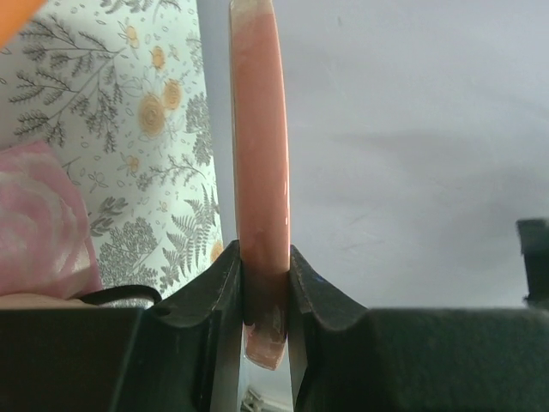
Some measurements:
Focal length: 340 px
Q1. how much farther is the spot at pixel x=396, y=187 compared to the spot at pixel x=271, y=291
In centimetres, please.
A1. approximately 32.2 centimeters

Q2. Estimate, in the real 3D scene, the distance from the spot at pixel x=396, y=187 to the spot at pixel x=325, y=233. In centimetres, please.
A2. approximately 12.3 centimeters

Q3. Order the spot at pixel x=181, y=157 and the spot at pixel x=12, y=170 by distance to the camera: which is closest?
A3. the spot at pixel x=12, y=170

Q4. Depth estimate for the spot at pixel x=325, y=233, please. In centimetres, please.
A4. approximately 50.2 centimeters

